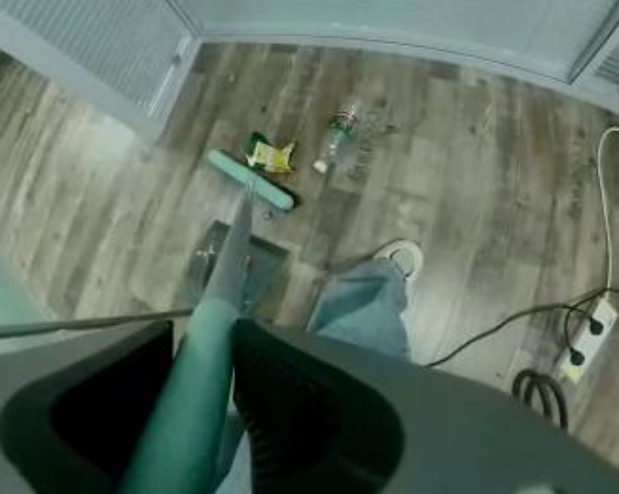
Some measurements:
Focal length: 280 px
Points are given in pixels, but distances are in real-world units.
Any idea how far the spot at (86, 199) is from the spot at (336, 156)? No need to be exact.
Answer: 96 cm
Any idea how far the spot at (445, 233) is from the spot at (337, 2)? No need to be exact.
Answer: 67 cm
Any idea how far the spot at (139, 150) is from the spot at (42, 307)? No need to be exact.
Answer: 82 cm
